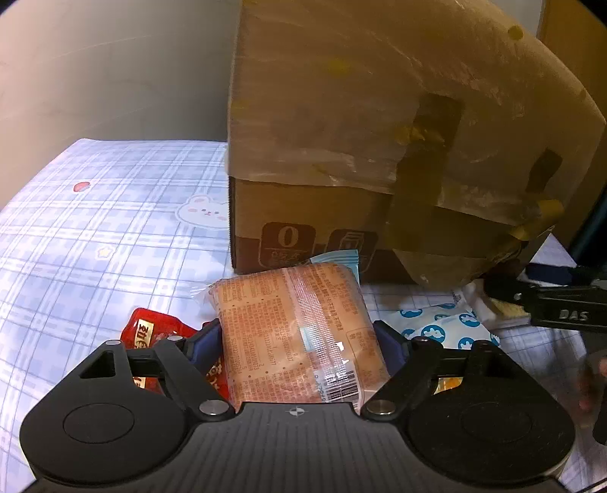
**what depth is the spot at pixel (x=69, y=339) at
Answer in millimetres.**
152 millimetres.

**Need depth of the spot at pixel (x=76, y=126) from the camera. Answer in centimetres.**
68.7 centimetres.

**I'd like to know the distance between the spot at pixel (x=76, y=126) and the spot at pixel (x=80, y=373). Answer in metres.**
1.055 metres.

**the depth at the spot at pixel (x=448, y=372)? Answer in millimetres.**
85 millimetres.

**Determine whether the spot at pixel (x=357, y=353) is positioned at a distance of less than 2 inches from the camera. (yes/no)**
No.

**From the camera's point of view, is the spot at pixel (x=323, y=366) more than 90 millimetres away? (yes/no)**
Yes.

